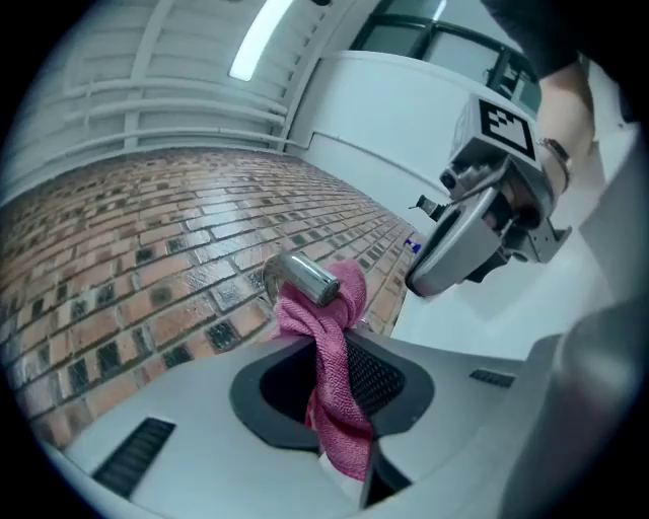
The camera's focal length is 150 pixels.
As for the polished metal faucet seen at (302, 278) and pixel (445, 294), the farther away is pixel (445, 294).
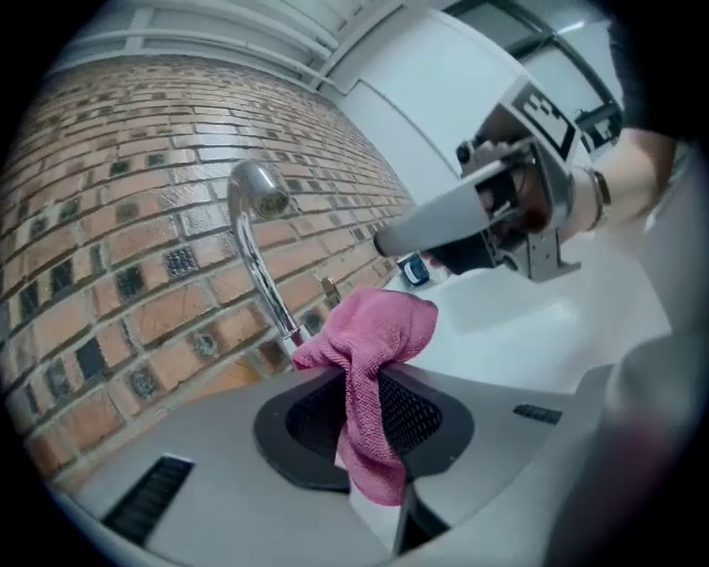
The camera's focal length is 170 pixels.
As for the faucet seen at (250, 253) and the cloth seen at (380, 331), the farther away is the faucet.
